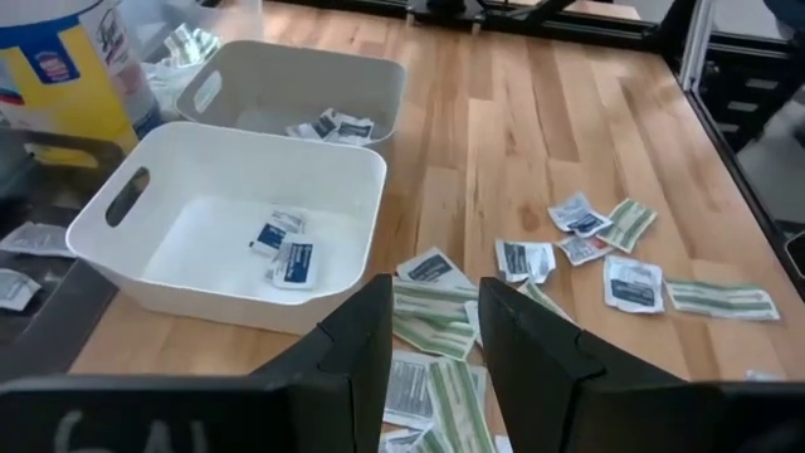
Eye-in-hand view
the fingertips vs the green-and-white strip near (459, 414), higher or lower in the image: Higher.
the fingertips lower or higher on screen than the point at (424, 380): Higher.
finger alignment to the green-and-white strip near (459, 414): Right by 2.7 cm, then down by 15.9 cm.
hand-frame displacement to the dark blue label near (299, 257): Left by 9.9 cm, then down by 8.3 cm, then forward by 21.8 cm.
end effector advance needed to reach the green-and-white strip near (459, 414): 12.2 cm.
